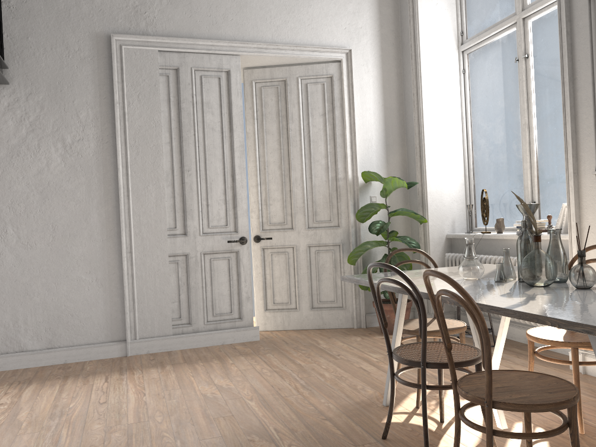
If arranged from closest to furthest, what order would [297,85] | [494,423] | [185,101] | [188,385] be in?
1. [494,423]
2. [188,385]
3. [185,101]
4. [297,85]

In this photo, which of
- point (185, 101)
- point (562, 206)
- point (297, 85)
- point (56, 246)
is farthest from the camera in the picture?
point (297, 85)

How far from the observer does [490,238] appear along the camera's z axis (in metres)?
4.80

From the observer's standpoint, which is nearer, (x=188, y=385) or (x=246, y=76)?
(x=188, y=385)

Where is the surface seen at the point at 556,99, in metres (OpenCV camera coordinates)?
(2.15, -1.03, 4.39)

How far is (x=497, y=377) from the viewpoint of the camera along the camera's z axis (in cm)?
215

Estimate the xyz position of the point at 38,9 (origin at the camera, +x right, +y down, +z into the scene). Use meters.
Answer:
(-2.27, -1.88, 4.62)

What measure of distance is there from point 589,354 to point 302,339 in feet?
8.10

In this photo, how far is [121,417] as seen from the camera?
3180 millimetres

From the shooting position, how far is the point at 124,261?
4.78 metres

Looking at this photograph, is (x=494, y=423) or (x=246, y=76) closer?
(x=494, y=423)

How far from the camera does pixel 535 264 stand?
234cm

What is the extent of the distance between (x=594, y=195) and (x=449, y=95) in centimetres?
235

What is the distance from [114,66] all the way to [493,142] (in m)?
3.65

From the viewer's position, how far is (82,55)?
15.5ft

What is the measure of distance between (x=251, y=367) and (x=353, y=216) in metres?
2.05

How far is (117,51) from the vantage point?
4.82 metres

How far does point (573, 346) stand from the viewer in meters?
2.67

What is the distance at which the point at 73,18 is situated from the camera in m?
4.71

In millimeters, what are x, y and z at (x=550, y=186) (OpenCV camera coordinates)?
(2155, -316, 4492)

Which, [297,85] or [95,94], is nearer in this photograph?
[95,94]

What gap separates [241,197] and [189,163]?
1.94 ft

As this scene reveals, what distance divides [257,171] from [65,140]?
1.88m
